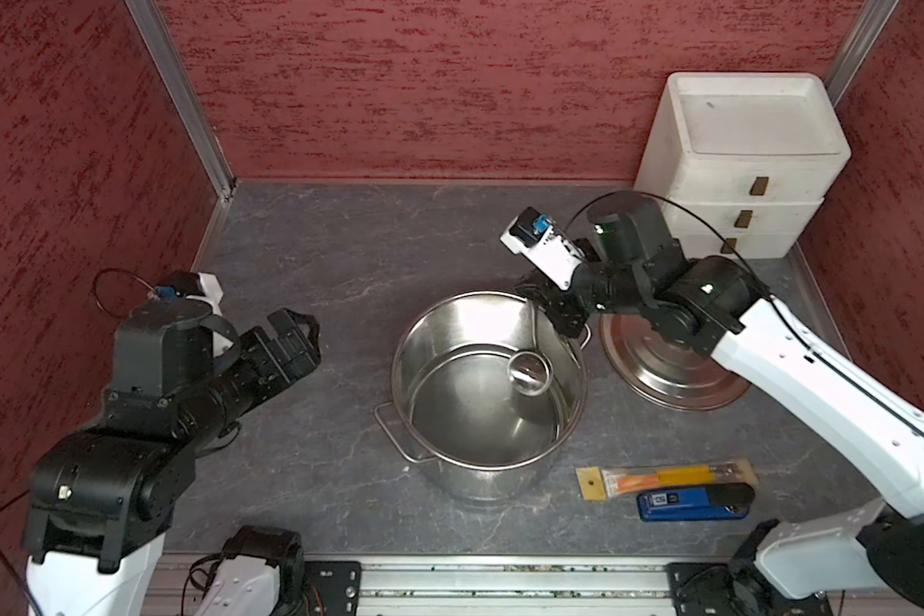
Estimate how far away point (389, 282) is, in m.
1.075
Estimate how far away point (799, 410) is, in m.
0.478
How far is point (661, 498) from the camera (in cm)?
80.1
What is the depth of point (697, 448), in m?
0.884
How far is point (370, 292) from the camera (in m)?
1.063
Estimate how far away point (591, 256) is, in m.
0.673
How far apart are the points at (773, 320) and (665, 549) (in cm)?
47.0
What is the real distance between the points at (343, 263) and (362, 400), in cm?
28.6
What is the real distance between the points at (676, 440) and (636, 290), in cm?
46.3
